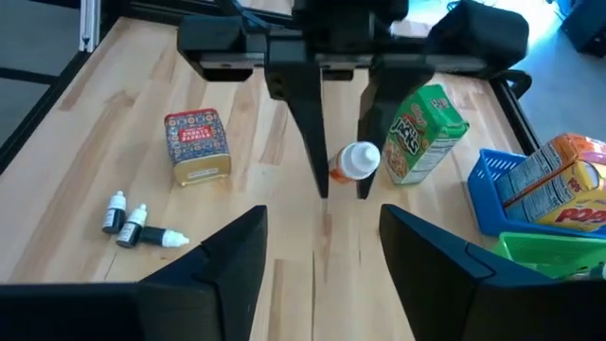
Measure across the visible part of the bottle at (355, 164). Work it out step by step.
Real size ~ 1.8 cm
Endpoints: (355, 142), (355, 180)
Size in the image = 180 - 142 = 38 px
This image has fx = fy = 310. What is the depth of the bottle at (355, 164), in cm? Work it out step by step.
Depth = focal length * real size / size in the image = 310 * 1.8 / 38 = 14.7 cm
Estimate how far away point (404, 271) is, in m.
0.087
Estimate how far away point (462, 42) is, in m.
0.161
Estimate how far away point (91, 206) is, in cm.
34.3
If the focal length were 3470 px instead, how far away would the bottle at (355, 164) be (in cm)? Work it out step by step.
Depth = focal length * real size / size in the image = 3470 * 1.8 / 38 = 164.4 cm
